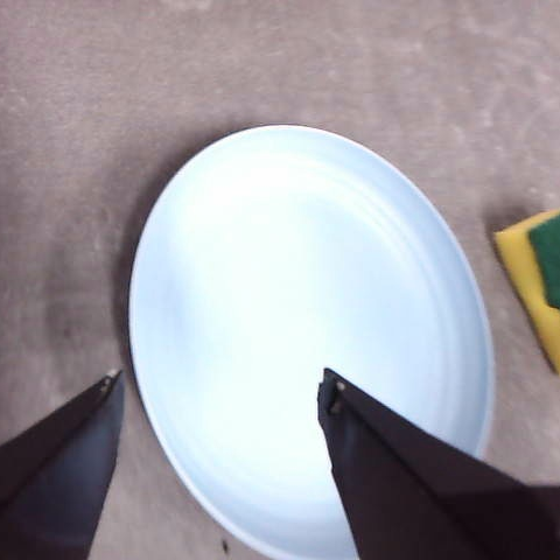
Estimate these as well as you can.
Pulling the sponge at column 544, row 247 toward the side edge of the photo it's closest to: right or left?
right

Annotating this image, I draw a line starting at the sponge and ending at the gripper. Does it head right or left?
left

